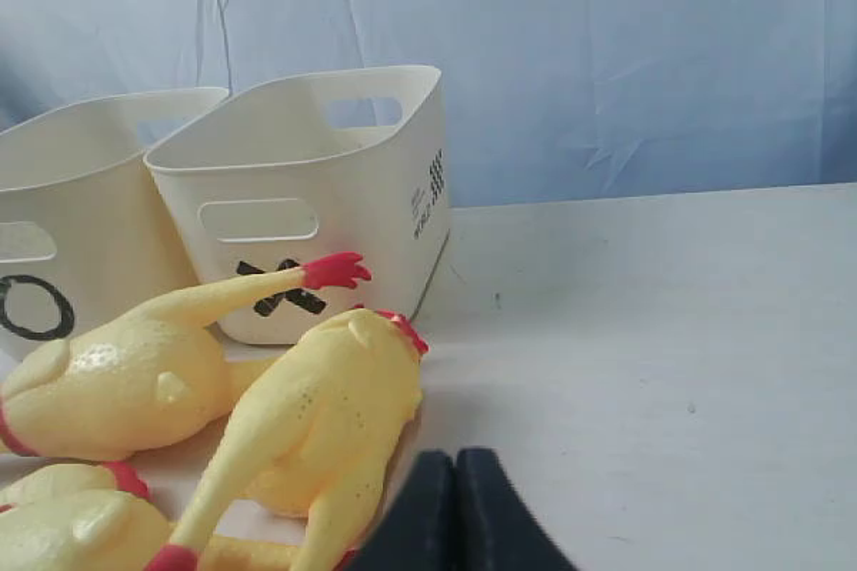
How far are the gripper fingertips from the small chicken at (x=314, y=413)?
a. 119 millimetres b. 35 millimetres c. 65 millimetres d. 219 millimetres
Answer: d.
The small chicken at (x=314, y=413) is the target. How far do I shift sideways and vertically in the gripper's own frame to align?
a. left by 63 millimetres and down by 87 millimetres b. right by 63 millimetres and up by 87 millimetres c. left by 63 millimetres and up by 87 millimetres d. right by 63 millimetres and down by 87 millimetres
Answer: a.
